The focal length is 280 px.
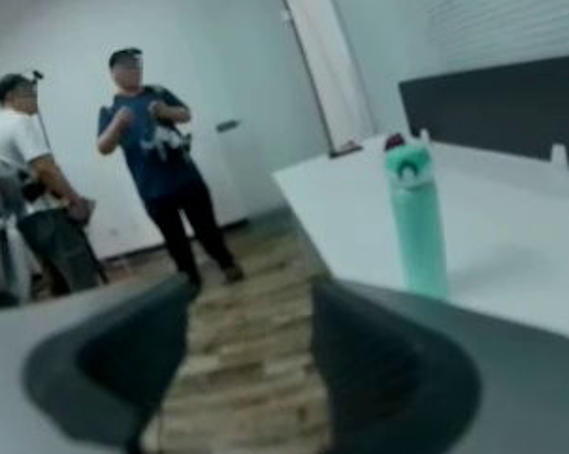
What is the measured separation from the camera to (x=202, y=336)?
1647 mm

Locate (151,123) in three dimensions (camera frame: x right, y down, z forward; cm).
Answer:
(-79.6, -59.4, 148.7)

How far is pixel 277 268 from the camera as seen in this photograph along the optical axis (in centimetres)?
214.0

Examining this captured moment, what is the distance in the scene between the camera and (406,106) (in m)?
1.064

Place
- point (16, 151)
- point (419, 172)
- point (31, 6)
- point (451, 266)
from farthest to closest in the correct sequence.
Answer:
1. point (31, 6)
2. point (16, 151)
3. point (451, 266)
4. point (419, 172)

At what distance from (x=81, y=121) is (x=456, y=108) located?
3021mm

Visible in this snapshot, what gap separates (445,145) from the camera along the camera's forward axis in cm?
95.5

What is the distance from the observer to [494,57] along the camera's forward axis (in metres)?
0.602

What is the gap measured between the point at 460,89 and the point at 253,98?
70.12 inches

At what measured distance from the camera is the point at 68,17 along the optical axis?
5.885ft

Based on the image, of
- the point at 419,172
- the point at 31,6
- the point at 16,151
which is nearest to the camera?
the point at 419,172

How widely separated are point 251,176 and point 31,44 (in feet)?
9.122

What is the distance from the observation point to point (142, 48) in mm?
2078

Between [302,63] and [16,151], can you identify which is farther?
[302,63]

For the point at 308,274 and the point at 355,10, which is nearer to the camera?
the point at 355,10

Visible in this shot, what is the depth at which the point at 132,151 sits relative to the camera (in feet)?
5.029

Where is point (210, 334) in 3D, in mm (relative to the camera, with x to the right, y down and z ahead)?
(-413, 640, 1652)

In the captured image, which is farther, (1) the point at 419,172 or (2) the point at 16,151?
(2) the point at 16,151

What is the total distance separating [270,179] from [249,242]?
598mm

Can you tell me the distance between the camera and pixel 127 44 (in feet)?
6.675

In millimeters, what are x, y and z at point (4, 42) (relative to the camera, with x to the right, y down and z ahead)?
(-3050, -1790, 1708)

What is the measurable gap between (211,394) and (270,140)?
187.8cm

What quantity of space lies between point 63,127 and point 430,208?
318.8 centimetres
